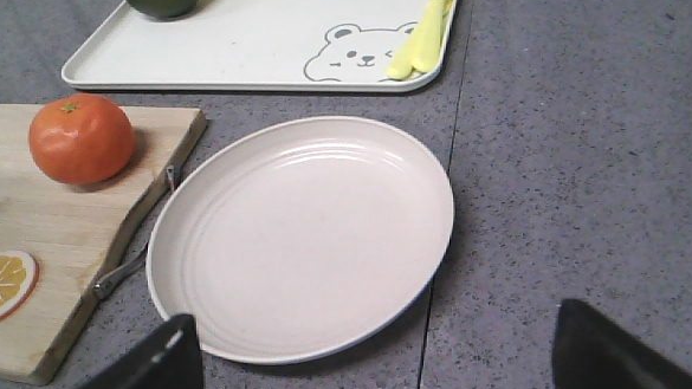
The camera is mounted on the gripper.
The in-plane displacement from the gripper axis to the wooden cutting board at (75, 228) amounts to 216 mm to the left and 101 mm down.
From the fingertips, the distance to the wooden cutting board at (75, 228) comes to 369 mm.
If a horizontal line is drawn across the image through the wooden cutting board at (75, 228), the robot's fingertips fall below it.
